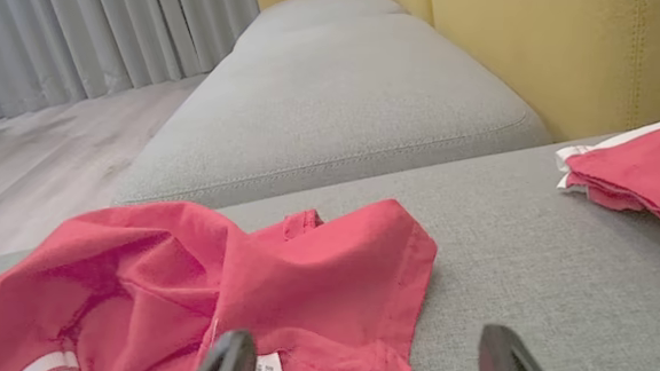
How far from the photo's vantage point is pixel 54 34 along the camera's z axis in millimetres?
3734

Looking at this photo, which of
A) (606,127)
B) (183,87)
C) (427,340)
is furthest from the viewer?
(183,87)

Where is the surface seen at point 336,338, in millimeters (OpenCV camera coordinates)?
(2, 62, 225)

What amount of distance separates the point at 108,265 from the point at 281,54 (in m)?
0.979

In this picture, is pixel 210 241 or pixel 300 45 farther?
pixel 300 45

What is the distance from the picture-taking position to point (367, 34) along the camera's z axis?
4.056 feet

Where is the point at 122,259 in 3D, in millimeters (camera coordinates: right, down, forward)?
(-95, 34, 261)

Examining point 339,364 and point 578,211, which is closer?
point 339,364

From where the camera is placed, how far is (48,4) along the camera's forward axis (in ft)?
12.073

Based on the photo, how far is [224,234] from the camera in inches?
9.79

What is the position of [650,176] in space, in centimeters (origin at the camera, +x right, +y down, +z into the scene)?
(15.7, -0.5, 27.5)

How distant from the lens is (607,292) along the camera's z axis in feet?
0.819

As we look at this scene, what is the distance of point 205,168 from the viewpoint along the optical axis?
0.693 metres

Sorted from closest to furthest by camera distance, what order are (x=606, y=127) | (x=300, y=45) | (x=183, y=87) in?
(x=606, y=127), (x=300, y=45), (x=183, y=87)

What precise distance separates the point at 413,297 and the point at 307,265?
56mm

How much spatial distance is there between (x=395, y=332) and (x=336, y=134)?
468 millimetres

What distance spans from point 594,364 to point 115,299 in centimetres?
21.2

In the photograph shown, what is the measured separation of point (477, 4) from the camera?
1.090 meters

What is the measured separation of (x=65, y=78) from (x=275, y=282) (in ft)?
13.150

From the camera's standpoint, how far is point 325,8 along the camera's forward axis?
79.33 inches

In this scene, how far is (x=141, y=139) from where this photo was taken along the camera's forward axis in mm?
2487

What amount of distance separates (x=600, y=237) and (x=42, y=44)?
4037 mm

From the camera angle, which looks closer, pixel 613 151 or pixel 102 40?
pixel 613 151
